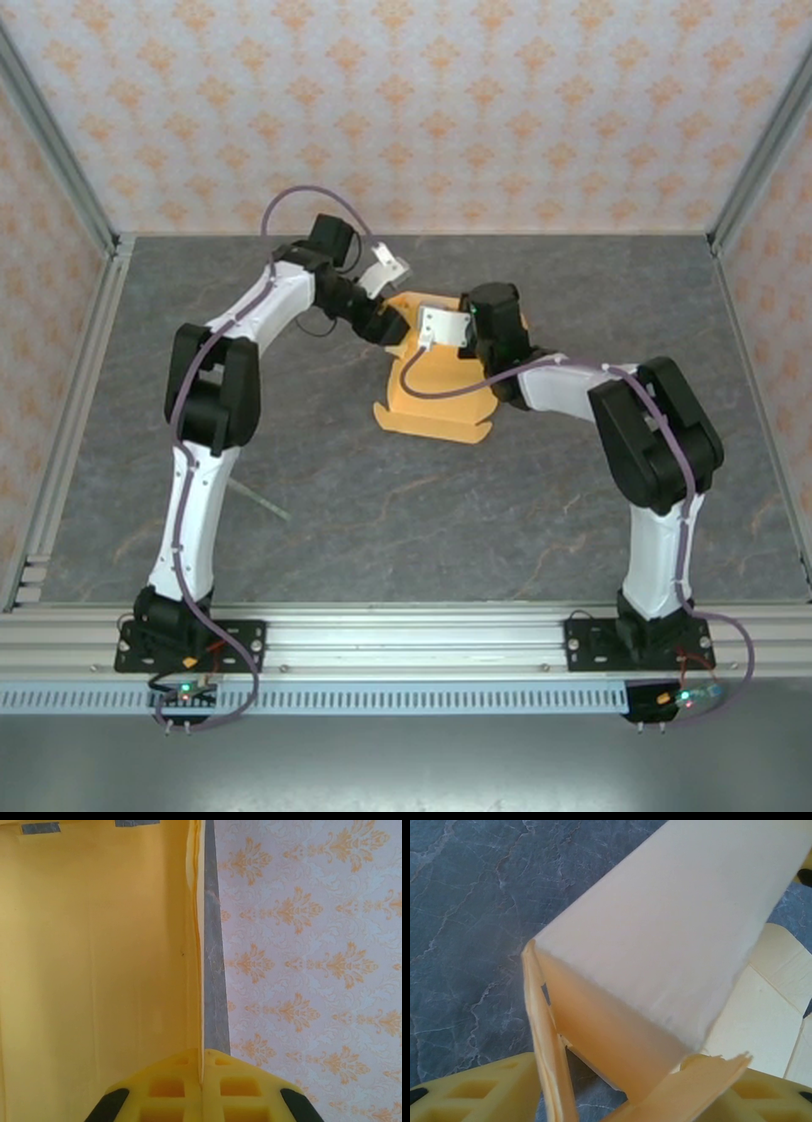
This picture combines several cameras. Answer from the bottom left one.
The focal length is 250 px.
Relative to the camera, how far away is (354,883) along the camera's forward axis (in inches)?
11.22

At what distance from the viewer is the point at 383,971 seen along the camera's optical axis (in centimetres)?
29.4

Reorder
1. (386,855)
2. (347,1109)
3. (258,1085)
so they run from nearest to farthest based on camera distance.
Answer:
1. (258,1085)
2. (386,855)
3. (347,1109)

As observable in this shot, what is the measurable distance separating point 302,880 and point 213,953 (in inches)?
5.71

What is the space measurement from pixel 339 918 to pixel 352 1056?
0.190m

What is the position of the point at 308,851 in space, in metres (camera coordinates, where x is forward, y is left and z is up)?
(0.298, -0.128, 0.143)

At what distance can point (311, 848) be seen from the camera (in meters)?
0.295

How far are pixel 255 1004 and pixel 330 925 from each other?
0.508 ft

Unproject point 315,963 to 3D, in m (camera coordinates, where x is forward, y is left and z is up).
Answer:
(0.327, -0.149, 0.008)

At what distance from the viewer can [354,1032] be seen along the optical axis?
0.326m

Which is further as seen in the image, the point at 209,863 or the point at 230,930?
the point at 230,930

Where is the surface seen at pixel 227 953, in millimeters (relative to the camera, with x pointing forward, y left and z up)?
(378, -36, 23)

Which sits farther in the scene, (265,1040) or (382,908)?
(265,1040)

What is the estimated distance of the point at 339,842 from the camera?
281 mm

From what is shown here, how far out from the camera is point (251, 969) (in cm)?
36.8

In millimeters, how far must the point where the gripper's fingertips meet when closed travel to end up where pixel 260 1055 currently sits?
335

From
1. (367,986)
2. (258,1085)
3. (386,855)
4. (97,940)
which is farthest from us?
(367,986)

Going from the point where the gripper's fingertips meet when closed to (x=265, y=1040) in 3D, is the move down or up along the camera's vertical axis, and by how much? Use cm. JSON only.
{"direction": "down", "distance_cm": 7.7}

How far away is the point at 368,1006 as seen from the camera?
1.017 ft

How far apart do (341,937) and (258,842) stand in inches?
6.38

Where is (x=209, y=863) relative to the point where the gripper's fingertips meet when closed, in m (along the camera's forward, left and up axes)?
(0.214, -0.008, 0.168)

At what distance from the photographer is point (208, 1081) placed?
6.7 cm

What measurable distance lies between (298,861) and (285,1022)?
0.727ft

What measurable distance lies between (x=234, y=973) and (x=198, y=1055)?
30.2 centimetres

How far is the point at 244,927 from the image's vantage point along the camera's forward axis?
1.172ft

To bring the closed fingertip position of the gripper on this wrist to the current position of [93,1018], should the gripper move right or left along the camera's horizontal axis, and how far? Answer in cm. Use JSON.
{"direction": "left", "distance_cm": 7.4}

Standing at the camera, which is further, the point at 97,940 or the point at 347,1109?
the point at 347,1109
